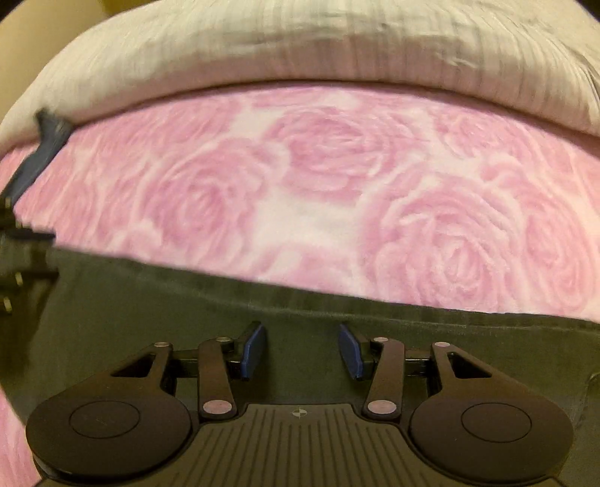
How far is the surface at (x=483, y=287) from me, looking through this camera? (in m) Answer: 0.151
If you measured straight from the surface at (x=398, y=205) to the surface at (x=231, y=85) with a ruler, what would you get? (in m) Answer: 0.248
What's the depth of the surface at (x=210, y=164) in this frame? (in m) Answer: 0.230
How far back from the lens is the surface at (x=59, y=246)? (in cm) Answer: 21.5
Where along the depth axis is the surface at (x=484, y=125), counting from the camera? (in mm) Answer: 214
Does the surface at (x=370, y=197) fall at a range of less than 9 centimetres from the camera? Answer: No
